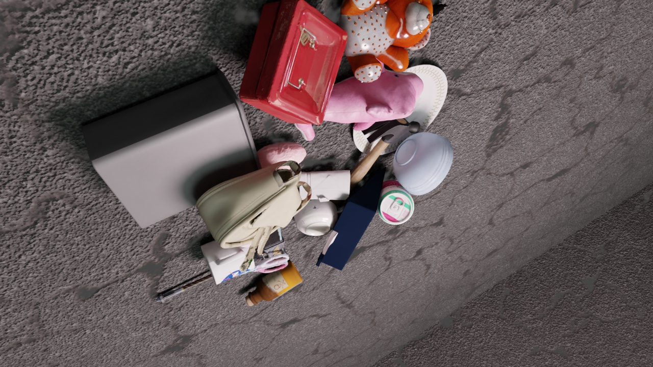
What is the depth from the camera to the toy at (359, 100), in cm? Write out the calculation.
Edge pixels: (294, 124), (424, 86)
Actual size across the line of sight ≈ 24.5 cm
Apparent size = √((424 − 294)² + (124 − 86)²) = 135 px
Focal length ≈ 470 px
Distance from the camera = focal length × actual size / apparent size = 470 × 24.5 / 135 = 85.3 cm
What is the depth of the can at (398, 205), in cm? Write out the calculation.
Edge pixels: (395, 180), (395, 225)
Actual size across the line of sight ≈ 11.0 cm
Apparent size = 225 − 180 = 45 px
Distance from the camera = focal length × actual size / apparent size = 470 × 11.0 / 45 = 114.9 cm
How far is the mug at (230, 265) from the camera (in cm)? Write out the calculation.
Edge pixels: (206, 262), (248, 246)
Actual size across the line of sight ≈ 9.8 cm
Apparent size = √((248 − 206)² + (262 − 246)²) = 45 px
Distance from the camera = focal length × actual size / apparent size = 470 × 9.8 / 45 = 102.4 cm
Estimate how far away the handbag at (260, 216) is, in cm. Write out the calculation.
Edge pixels: (214, 240), (299, 165)
Actual size across the line of sight ≈ 19.9 cm
Apparent size = √((299 − 214)² + (240 − 165)²) = 113 px
Distance from the camera = focal length × actual size / apparent size = 470 × 19.9 / 113 = 82.8 cm
